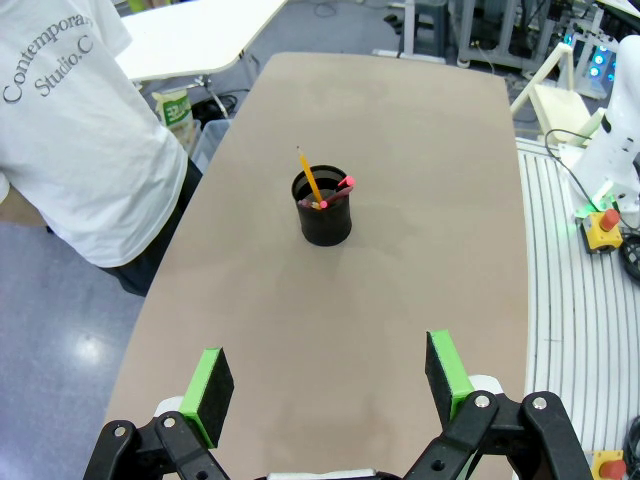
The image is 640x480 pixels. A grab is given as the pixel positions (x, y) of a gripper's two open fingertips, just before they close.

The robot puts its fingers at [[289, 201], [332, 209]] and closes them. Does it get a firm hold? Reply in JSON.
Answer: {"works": false, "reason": "slips"}

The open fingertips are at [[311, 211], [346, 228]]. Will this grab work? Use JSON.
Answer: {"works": false, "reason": "finger_hits_object"}

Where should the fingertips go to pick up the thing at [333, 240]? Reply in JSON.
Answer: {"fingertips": [[298, 180], [361, 192]]}

